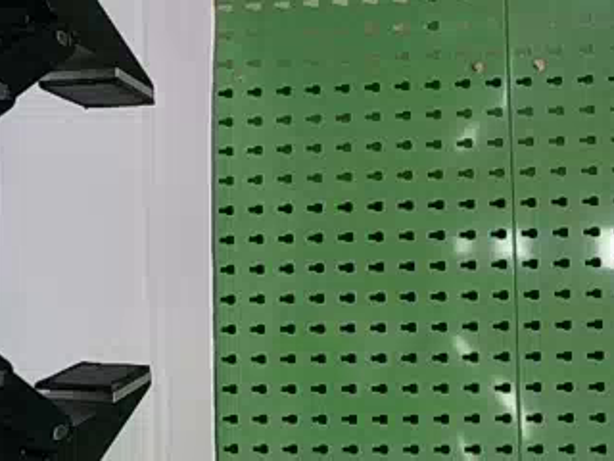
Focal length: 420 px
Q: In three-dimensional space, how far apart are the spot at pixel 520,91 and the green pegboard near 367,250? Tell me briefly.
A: Close to 36.4 cm.
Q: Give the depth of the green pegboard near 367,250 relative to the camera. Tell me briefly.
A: That's 67.7 cm.
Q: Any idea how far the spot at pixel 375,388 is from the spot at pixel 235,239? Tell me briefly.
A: approx 34.1 cm
